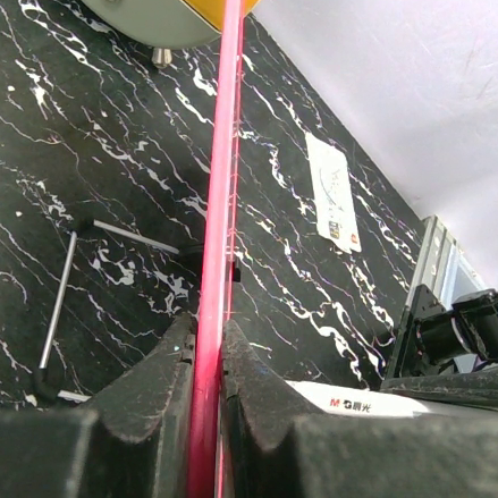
**Question:** tcp to the thin grey rod at (x=59, y=300) along the approach axis, how far
No need to be exact.
**Answer:** roughly 6 inches

**Question:** How far left or right of the fingertips is the thin grey rod at (x=59, y=300)? No need to be exact.
**Answer:** left 5 inches

